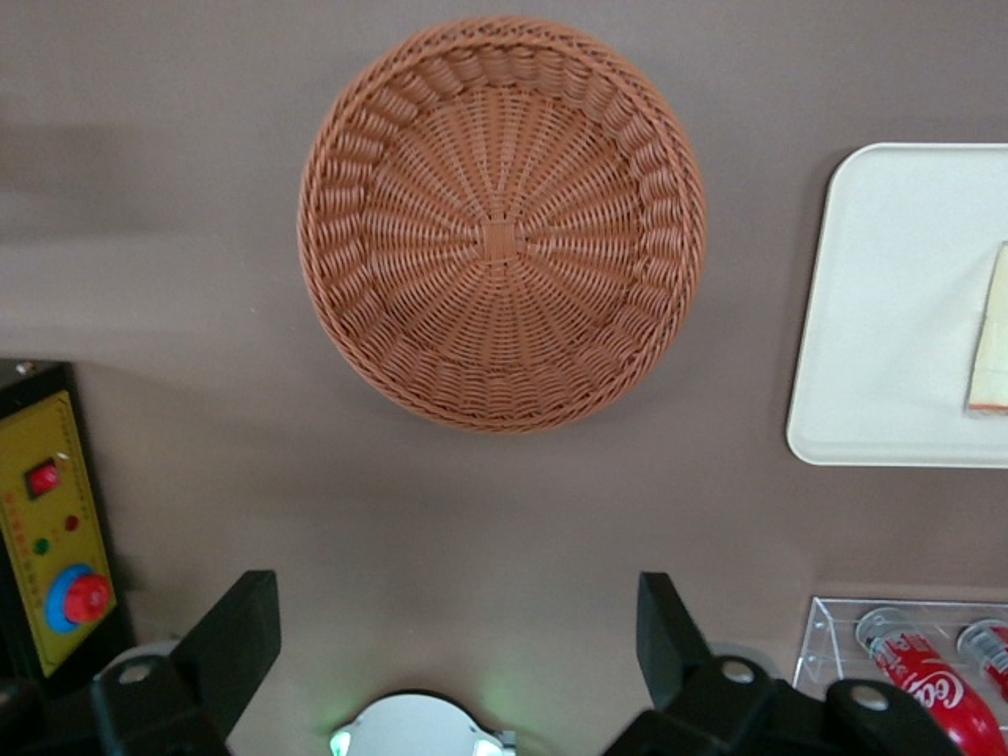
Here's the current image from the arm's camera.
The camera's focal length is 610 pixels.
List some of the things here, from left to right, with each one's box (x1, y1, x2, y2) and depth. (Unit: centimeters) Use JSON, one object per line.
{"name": "yellow black control box", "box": [0, 359, 132, 695], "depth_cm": 53.6}
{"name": "brown wicker basket", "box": [299, 17, 706, 432], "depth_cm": 47.8}
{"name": "white tray", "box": [788, 143, 1008, 468], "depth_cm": 47.9}
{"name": "red soda can", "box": [855, 608, 1008, 756], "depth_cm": 56.6}

